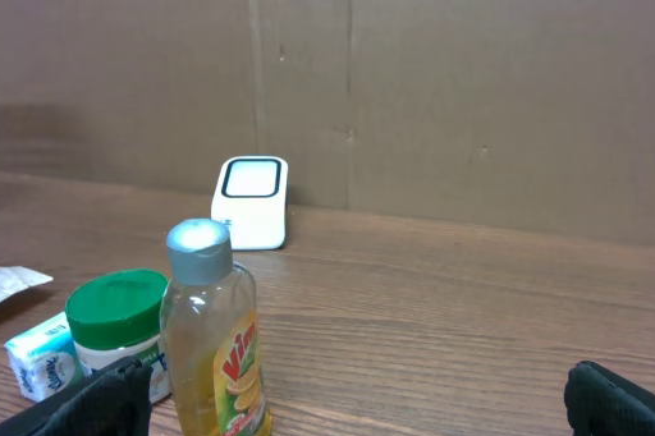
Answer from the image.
Input: Suppose you drive the end effector forward by 0.4m. Would you still come up short of the jar @ (114,304)?
Output: No.
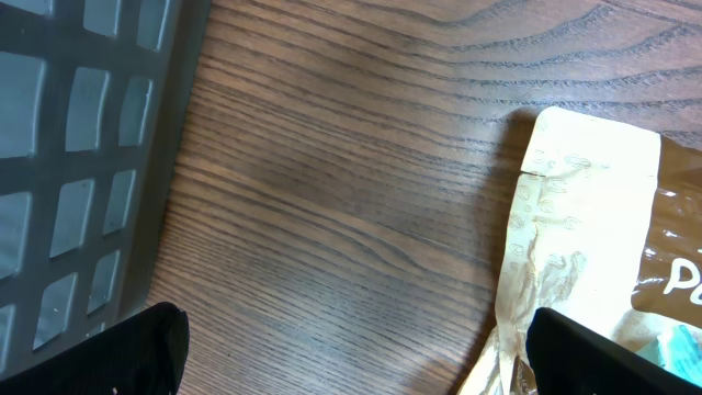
Input: Suppose you drive the end effector forward by 0.04m. Would you still come up short of the tan snack bag @ (603,261)?
Output: No.
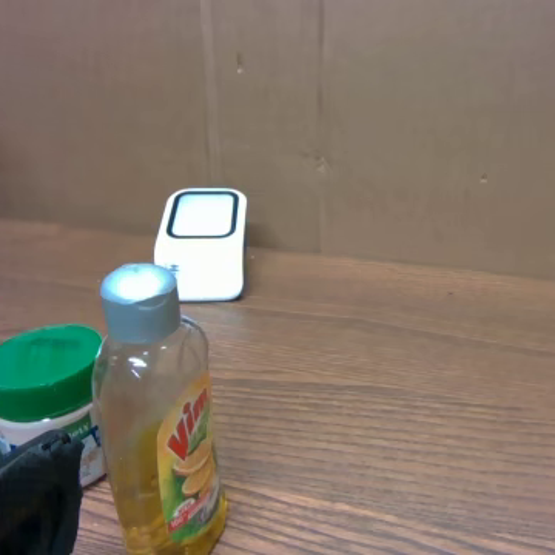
Input: Suppose you drive the end effector forward by 0.05m. Would you still come up short of the bottle @ (151,386)?
Output: Yes.
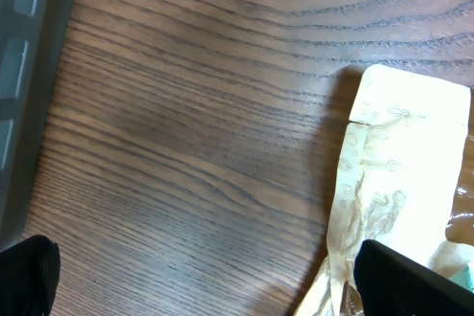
Input: Suppose you drive the end effector forward by 0.046m. Would you still come up short of the snack bag @ (421,197)?
Output: No.
